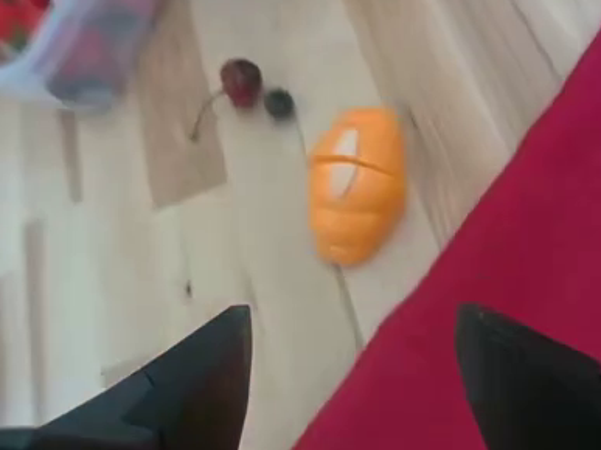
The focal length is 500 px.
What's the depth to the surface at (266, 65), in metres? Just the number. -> 0.281
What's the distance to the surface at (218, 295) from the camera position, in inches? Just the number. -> 9.6
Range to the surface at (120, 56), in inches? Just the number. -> 11.9
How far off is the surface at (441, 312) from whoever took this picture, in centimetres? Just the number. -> 20.3
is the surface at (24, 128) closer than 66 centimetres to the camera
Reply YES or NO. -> YES
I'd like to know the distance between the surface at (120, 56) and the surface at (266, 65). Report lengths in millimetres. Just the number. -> 91
